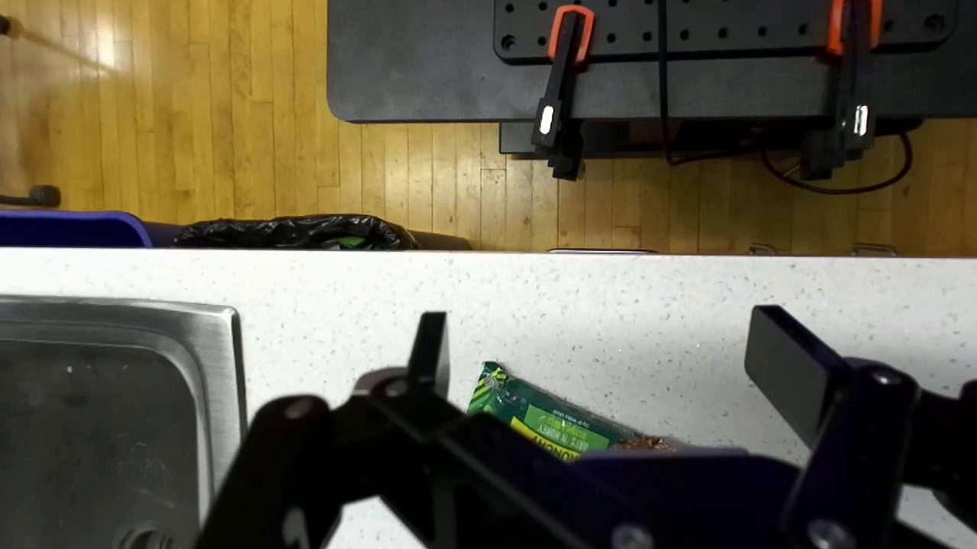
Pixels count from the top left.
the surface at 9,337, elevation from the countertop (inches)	0.0
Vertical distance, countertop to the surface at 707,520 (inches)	11.0
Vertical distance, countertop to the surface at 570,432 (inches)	1.0
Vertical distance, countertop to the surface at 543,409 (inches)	0.9
